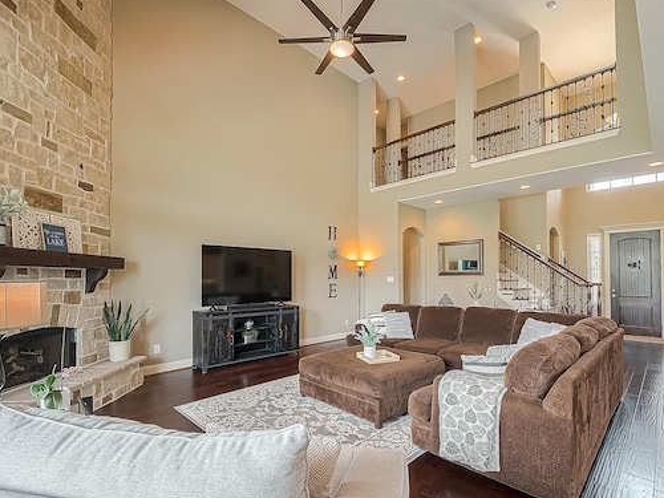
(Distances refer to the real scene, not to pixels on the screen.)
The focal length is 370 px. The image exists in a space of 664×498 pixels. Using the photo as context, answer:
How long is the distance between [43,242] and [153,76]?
8.69 ft

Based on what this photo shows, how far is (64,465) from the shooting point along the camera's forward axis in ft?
2.86

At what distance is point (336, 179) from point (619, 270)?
644 cm

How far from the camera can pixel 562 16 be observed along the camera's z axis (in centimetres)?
582

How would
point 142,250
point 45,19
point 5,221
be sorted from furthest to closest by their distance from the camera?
point 142,250 > point 45,19 > point 5,221

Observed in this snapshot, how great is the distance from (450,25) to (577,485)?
661 cm

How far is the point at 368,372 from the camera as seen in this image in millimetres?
3240

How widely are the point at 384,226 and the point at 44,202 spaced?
5.36 metres

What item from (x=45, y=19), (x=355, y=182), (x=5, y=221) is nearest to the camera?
(x=5, y=221)

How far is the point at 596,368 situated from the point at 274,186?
16.5 ft

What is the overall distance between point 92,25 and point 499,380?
5.17 meters

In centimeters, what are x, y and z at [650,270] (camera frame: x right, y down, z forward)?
(658, 43, 750)

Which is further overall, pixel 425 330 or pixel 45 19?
pixel 425 330

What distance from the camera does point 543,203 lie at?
7.36m

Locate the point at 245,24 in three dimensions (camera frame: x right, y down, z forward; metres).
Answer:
(-1.39, -3.62, 5.89)

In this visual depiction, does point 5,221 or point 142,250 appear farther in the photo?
point 142,250

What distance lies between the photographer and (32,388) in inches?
62.1

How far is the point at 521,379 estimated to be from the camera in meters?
2.20

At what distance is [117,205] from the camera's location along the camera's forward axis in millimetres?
4463

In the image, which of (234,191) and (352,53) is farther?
(234,191)

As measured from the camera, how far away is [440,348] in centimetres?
429

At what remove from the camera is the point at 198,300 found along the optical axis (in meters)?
5.22

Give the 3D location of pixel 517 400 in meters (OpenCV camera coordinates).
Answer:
(1.09, 0.89, 2.17)
